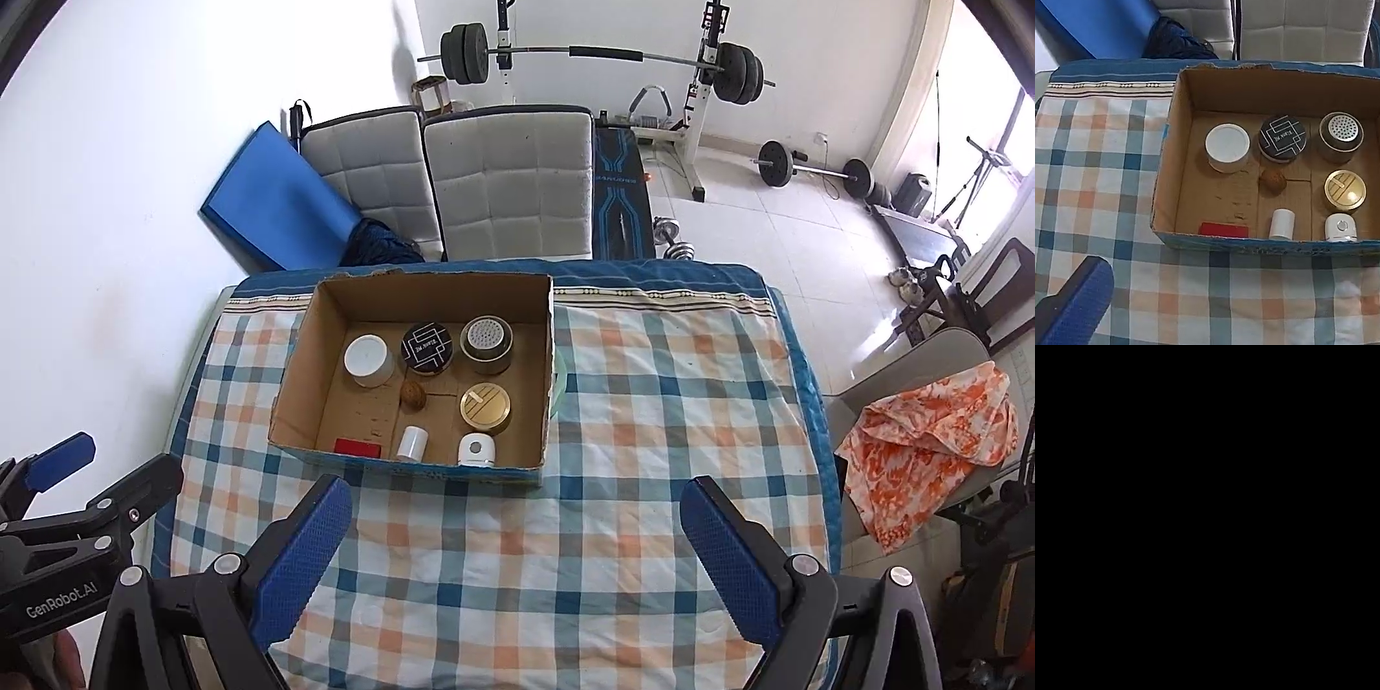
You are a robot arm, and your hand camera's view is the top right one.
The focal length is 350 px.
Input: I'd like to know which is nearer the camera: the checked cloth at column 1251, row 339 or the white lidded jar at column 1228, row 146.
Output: It's the checked cloth.
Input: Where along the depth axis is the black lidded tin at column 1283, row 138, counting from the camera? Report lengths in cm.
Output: That's 53cm.
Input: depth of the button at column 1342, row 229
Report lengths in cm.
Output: It's roughly 47cm from the lens.
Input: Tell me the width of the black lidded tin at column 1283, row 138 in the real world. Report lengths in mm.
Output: Just about 79mm.
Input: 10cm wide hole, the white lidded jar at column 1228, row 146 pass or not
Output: Yes
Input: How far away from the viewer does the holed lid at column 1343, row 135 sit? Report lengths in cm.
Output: It's about 50cm away.
